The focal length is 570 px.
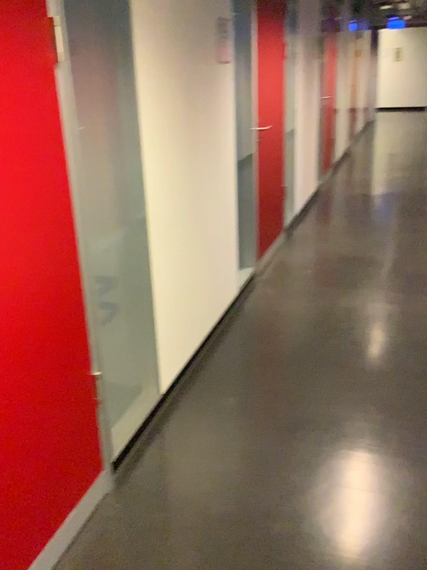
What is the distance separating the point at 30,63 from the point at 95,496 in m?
1.48

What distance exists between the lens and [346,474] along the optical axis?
2198 mm

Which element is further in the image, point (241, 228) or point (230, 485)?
point (241, 228)

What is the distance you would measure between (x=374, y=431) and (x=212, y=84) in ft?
6.36

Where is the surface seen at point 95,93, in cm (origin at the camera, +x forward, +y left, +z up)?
(204, 43, 69)

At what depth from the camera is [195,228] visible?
2980 mm

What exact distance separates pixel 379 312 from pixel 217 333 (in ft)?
3.35

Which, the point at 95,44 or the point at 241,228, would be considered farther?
the point at 241,228

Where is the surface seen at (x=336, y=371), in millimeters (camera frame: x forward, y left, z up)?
(2903, -614, -432)

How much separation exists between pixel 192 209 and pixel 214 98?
2.30 ft

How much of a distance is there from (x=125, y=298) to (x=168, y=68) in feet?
3.35

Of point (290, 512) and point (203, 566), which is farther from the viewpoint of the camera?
point (290, 512)

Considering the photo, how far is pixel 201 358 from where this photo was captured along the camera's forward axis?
10.1 ft

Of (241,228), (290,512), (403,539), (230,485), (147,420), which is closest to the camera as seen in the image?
(403,539)

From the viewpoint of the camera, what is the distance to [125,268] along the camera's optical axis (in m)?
2.36

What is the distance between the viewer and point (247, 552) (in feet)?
6.13

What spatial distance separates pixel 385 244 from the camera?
4.78 meters

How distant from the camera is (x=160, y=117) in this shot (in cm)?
243

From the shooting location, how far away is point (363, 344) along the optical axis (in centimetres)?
316

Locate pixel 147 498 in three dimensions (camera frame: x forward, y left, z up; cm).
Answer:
(212, 24, -77)

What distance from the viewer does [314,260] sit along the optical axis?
4492mm

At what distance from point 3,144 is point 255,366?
1.87 metres

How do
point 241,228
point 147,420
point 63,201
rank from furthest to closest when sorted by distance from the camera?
point 241,228, point 147,420, point 63,201
